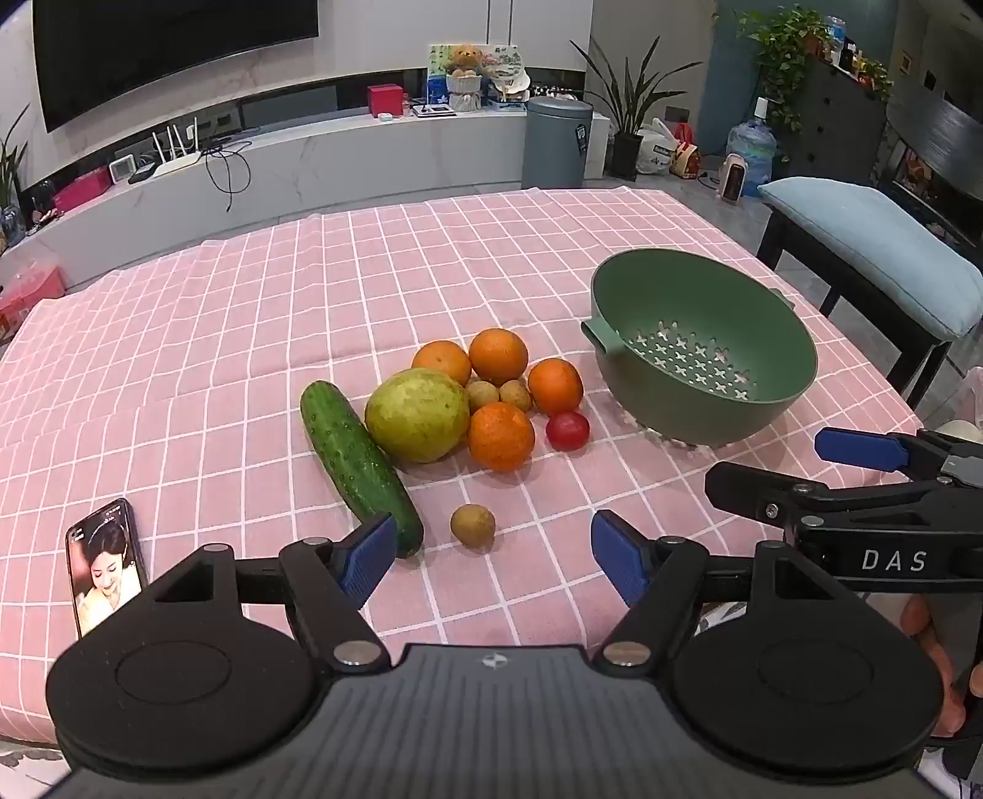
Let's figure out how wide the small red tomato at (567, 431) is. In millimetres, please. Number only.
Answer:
32
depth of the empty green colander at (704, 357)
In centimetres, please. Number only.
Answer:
41
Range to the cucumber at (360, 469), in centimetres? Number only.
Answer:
27
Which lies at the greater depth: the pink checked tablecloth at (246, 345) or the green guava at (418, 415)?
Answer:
pink checked tablecloth
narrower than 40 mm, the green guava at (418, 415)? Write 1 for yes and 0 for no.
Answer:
0
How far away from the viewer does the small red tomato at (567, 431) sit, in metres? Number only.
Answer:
0.32
